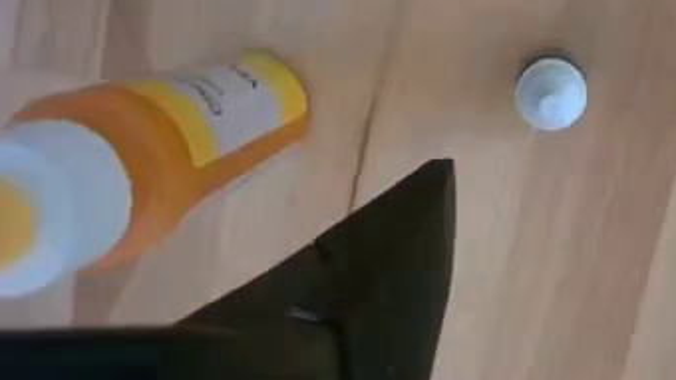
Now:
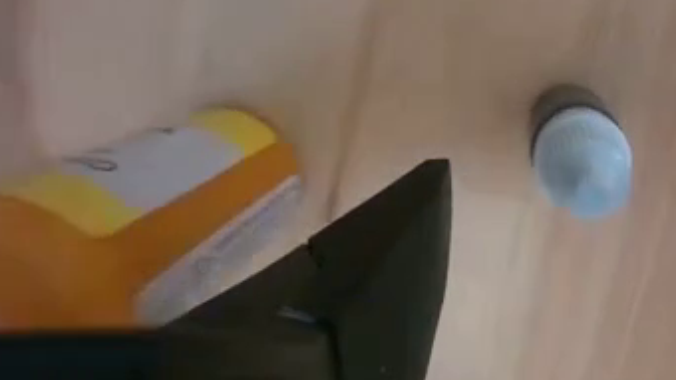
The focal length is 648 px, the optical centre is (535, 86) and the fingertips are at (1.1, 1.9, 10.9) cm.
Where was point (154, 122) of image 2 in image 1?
[227, 59]
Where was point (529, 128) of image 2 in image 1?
[516, 74]
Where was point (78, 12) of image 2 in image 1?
out of view
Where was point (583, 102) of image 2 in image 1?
[557, 55]
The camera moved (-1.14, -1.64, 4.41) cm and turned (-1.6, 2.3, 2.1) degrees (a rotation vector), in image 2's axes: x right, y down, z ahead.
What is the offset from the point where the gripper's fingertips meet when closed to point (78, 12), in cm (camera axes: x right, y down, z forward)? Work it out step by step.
In image 1: out of view, so can't triangulate
Depth by eye ≈ 14.2 cm
Right of the camera ≈ -10.2 cm
Down from the camera ≈ -1.6 cm
Offset = (right, down, depth) − fingertips = (-10.2, -1.6, 14.2) − (1.1, 1.9, 10.9) = (-11.3, -3.5, 3.3) cm
Is that point where the fingertips would close? no
